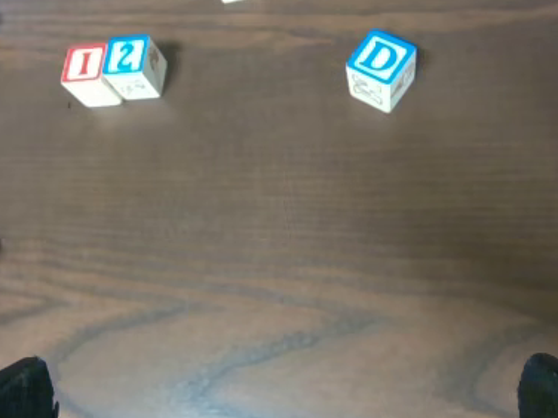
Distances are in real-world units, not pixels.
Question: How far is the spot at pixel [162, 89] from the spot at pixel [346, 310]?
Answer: 198 mm.

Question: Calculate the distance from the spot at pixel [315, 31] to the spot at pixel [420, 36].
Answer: 69 mm.

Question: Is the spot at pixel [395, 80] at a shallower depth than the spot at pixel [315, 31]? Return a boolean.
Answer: True

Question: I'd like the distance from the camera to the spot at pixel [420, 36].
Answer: 309 mm.

